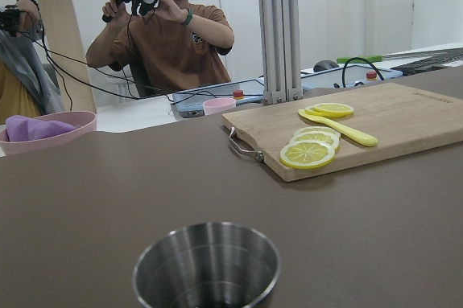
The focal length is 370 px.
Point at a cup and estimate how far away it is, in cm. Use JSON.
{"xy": [212, 272], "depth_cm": 24.1}
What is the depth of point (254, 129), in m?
0.530
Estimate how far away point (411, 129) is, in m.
0.462
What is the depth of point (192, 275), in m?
0.240
